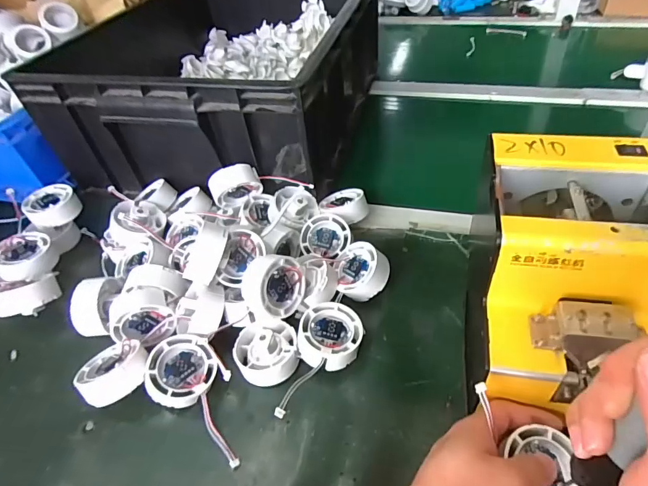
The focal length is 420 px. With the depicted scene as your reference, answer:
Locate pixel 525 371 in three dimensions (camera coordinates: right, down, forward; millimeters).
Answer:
(133, 85, 269)

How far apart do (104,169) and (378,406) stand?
0.449 meters

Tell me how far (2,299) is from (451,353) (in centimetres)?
44.1

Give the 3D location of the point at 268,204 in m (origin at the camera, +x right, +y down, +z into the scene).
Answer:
(-0.063, -0.045, 0.489)

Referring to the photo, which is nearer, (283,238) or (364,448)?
(364,448)

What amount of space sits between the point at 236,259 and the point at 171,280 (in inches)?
2.65

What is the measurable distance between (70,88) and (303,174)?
0.265 metres

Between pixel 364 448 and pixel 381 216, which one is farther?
pixel 381 216

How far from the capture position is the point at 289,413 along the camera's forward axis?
0.349 m

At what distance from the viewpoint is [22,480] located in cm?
37.3

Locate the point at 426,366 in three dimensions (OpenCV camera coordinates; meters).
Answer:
(0.090, 0.107, 0.361)

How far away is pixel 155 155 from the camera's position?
1.772 feet

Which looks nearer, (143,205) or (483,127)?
(143,205)

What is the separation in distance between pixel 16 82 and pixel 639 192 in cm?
60.8

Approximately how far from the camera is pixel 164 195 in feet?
1.713

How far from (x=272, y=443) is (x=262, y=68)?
55.3 centimetres

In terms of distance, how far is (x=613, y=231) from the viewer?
251 millimetres

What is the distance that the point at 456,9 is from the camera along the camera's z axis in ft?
3.175

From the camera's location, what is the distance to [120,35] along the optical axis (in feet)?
2.099

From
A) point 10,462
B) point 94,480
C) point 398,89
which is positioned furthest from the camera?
point 398,89

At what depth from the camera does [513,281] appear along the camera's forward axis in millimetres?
303

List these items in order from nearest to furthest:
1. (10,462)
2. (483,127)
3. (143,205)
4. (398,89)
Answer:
(10,462) → (143,205) → (398,89) → (483,127)

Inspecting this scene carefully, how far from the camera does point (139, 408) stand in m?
0.369
